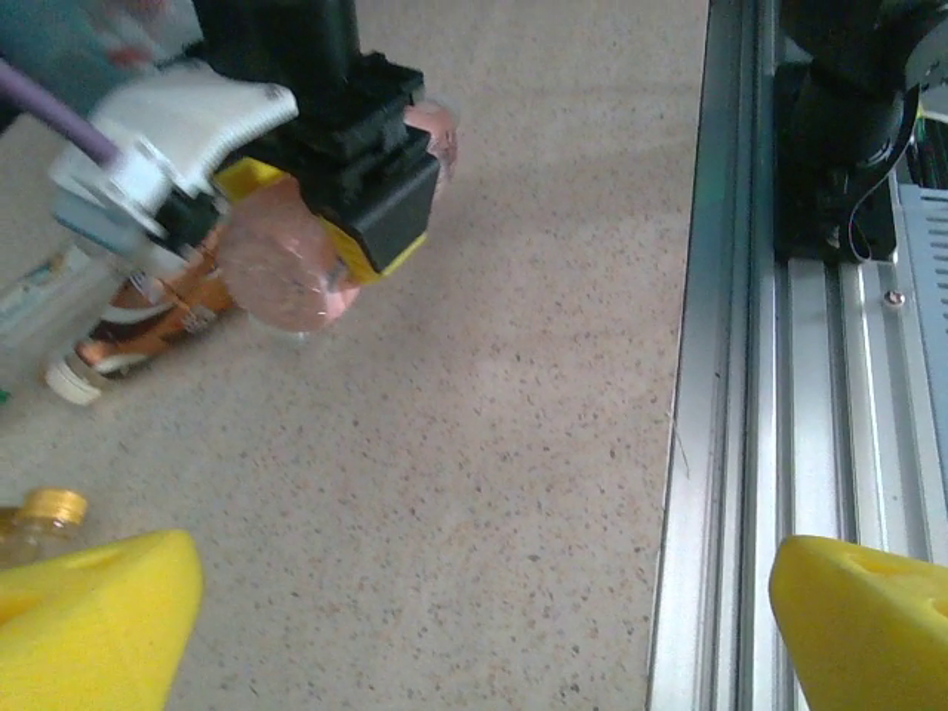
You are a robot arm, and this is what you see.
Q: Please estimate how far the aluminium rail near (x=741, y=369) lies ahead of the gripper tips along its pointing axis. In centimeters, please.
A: In the pointing direction, the distance still to close between the jaws and the aluminium rail near (x=741, y=369) is 23.8 centimeters.
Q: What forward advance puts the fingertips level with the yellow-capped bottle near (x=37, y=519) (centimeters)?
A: The along-axis distance from the fingertips to the yellow-capped bottle near (x=37, y=519) works out to 16.7 centimeters.
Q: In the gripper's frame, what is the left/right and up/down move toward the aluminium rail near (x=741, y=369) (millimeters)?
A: The sideways and vertical offset from the gripper's axis to the aluminium rail near (x=741, y=369) is 154 millimeters to the right and 91 millimeters down.
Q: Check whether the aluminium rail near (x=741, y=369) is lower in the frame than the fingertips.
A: No.
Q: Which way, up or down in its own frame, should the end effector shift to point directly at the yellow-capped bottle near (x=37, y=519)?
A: To aim directly at the yellow-capped bottle near (x=37, y=519), the end effector must shift, in its own frame, down.
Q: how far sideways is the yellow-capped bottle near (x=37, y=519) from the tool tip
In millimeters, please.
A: The left/right gap between the gripper fingers and the yellow-capped bottle near (x=37, y=519) measures 245 millimeters to the left.
